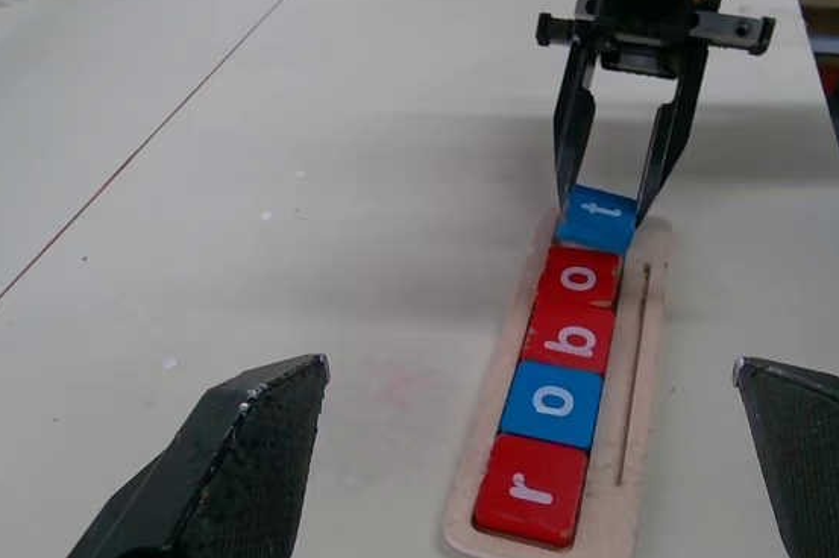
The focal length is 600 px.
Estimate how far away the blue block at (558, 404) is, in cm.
20.5
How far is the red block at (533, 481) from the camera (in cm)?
19.4
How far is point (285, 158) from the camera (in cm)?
30.5
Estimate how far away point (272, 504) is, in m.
0.077
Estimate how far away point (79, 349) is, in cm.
23.1
